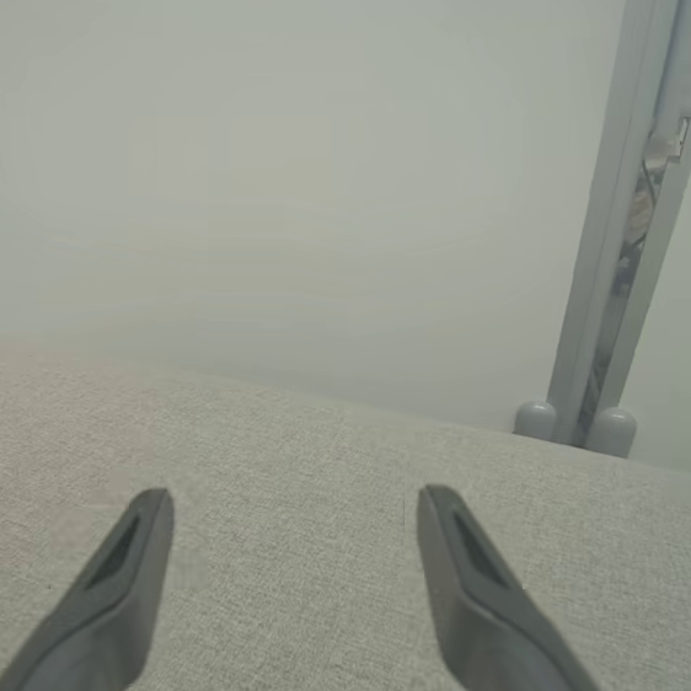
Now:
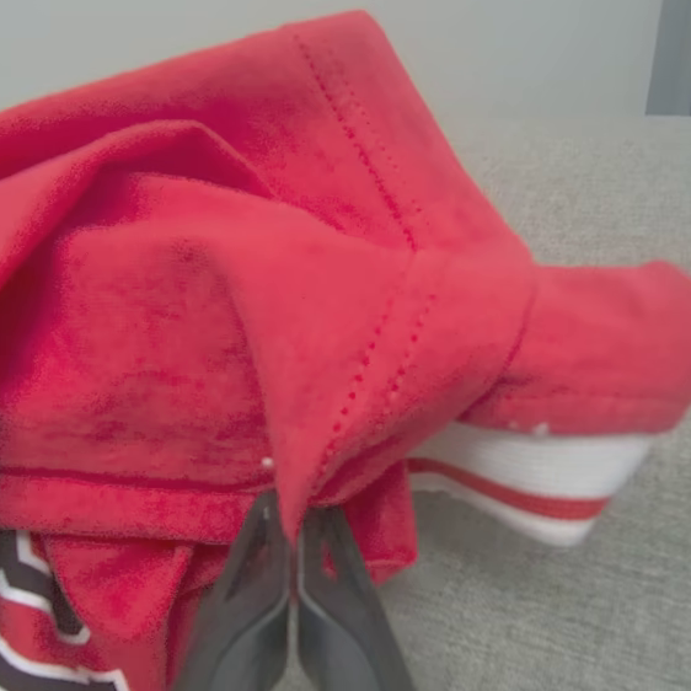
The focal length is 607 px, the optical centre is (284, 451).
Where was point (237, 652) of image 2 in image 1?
on the gripper
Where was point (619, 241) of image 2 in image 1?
hidden
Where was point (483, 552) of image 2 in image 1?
out of view
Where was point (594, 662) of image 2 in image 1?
out of view
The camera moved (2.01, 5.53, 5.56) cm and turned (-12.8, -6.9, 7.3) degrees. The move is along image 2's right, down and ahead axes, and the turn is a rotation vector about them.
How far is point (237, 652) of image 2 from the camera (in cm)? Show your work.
Same point in image 1: it moves with the camera, so can't triangulate
Depth by eye ≈ 7.0 cm
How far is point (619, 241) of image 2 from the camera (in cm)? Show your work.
Same point in image 1: hidden, so can't triangulate
Depth by eye ≈ 18.3 cm
